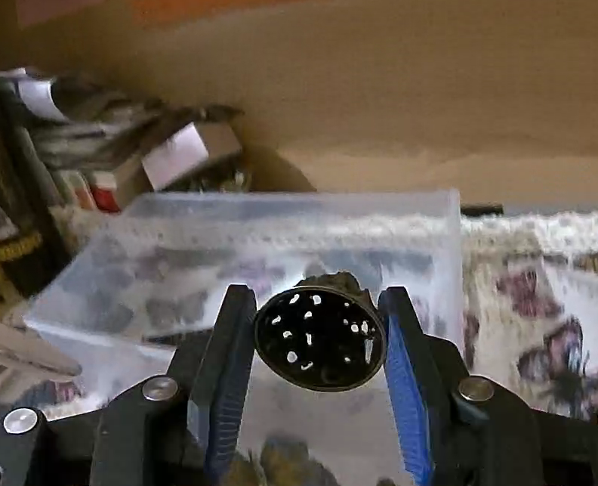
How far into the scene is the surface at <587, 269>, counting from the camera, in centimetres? 30.9 cm
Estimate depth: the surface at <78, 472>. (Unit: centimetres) 6.8 cm
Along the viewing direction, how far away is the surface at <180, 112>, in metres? 0.425 m
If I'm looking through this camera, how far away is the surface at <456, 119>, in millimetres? 396 mm
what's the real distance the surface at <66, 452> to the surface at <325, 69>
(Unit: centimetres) 39.3 cm
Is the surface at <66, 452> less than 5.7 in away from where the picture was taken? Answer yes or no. Yes
